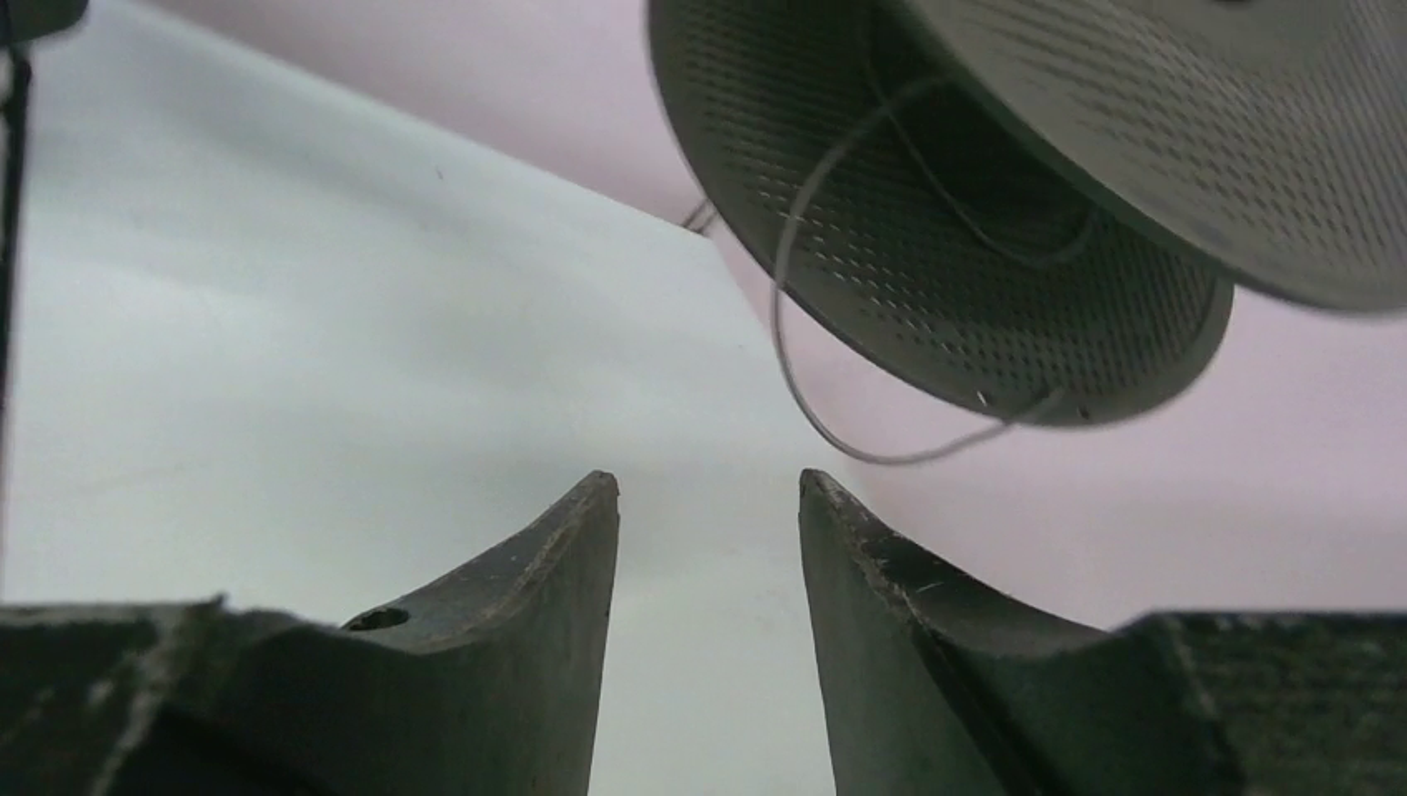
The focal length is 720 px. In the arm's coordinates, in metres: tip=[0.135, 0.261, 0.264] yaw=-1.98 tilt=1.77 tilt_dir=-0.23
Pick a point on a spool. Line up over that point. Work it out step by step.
Spool: at (1155, 123)
Where the gripper would land: (706, 483)
Gap right in the image ≈ 0.009 m
Gap up in the image ≈ 0.004 m
Image right, in the arm's axes = (cos(yaw), sin(yaw)) = (cos(-1.98), sin(-1.98)) = (-0.398, -0.917)
Image up, in the arm's axes = (-sin(yaw), cos(yaw)) = (0.917, -0.398)
Move = gap right * image right + gap up * image up = 0.009 * (-0.398, -0.917) + 0.004 * (0.917, -0.398) = (0.000, -0.010) m
Target = tip + move = (0.135, 0.261) + (0.000, -0.010) = (0.135, 0.251) m
Length of the move = sqrt(0.000^2 + (-0.010)^2) = 0.010 m
Already lined up (within 0.02 m)? 0.010 < 0.02, so yes
